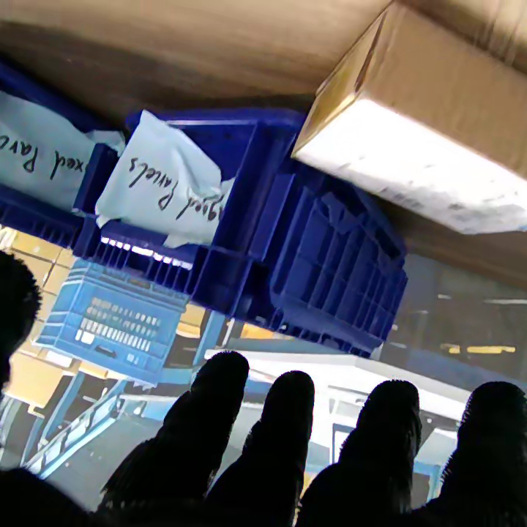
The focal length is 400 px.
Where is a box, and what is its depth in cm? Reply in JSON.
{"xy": [455, 146], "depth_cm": 16.4}
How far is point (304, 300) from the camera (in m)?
0.271
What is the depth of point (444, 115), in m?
0.162
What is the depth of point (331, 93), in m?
0.194
